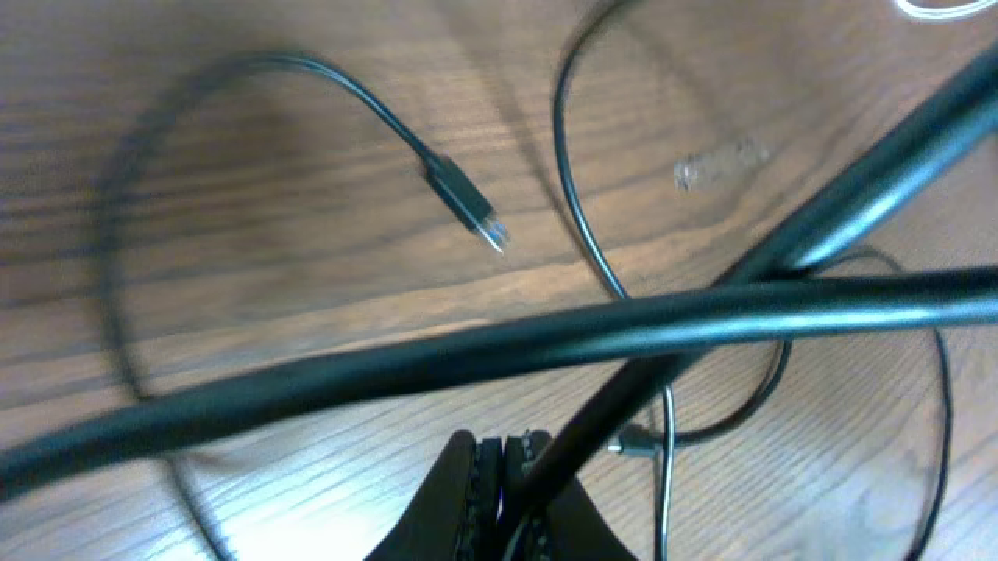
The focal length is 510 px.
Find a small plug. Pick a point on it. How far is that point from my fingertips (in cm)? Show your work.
Where the fingertips would meet: pixel (497, 460), depth ≈ 9.5 cm
Small plug: pixel (456, 189), depth ≈ 20.7 cm
Forward = object depth − fingertip depth = 20.7 − 9.5 = 11.2 cm
Right of the fingertips ≈ -1.8 cm
Down from the fingertips ≈ -7.1 cm
Distance = √(forward² + right² + down²) = √(11.2² + (-1.8)² + (-7.1)²) = 13.4 cm
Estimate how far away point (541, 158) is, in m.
0.230
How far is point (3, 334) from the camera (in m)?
0.142
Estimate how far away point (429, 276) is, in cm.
20.1
